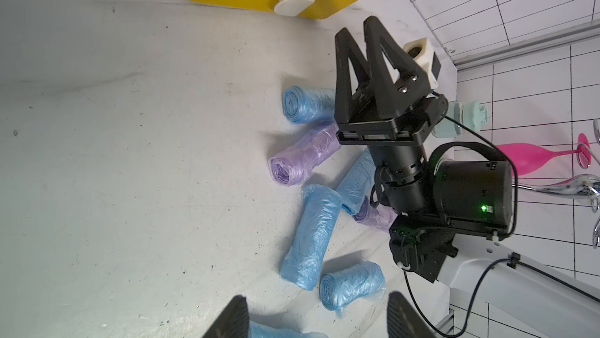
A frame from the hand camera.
Work out how far left or right the light blue crinkly plastic roll @ 347,285 is from the claw. -> Right by 49mm.
